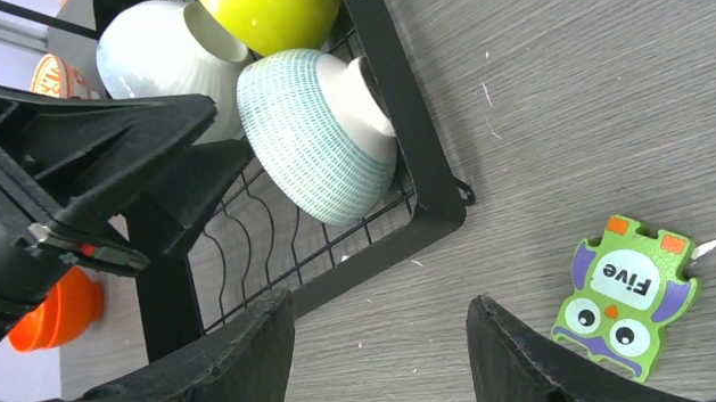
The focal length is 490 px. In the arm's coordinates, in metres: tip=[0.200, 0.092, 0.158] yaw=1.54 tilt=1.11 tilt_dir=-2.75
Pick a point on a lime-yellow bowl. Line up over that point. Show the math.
Lime-yellow bowl: at (272, 2)
Where the gripper would land: (559, 295)
Offset right in the picture: about -0.137 m
Offset up in the picture: about 0.177 m
Picture right, in the arm's axes = (cos(yaw), sin(yaw)) = (cos(1.54), sin(1.54)) = (0.031, 1.000)
Picture up, in the arm's axes = (-sin(yaw), cos(yaw)) = (-1.000, 0.031)
Move = offset right * picture right + offset up * picture up = -0.137 * (0.031, 1.000) + 0.177 * (-1.000, 0.031) = (-0.181, -0.132) m
New position = tip + move = (0.200, 0.092) + (-0.181, -0.132) = (0.019, -0.040) m
Length of the move = sqrt((-0.181)^2 + (-0.132)^2) = 0.224 m
Already lined up (within 0.02 m)? 0.224 >= 0.02, so no
